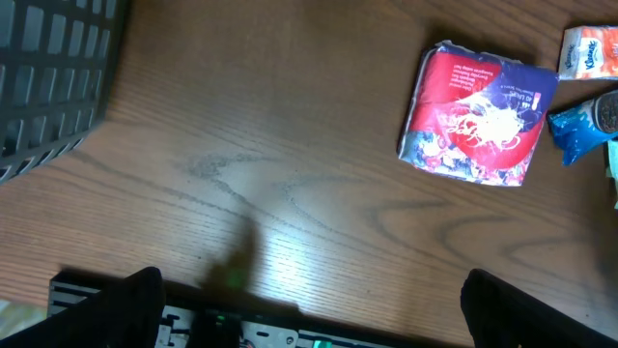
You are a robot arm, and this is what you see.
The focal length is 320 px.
how far r the fingers from the orange-and-white packet near column 589, row 54
(in centimetres) Digits only. -> 40.0
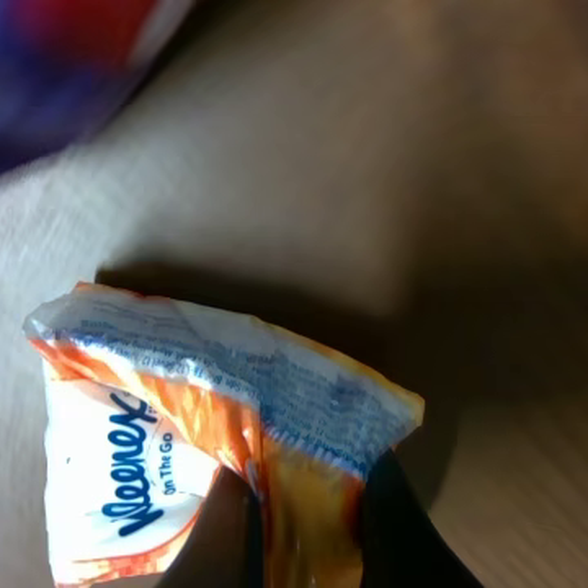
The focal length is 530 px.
how far r the fingers from the orange packet near column 247, row 400
(in centimetres) Digits only. -> 2.4
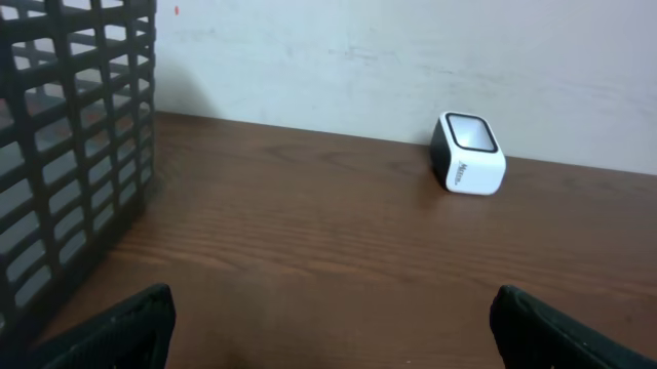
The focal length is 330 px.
how far r the fingers from the basket near column 48, row 185
(in centimetres) Digits only. -> 20.1
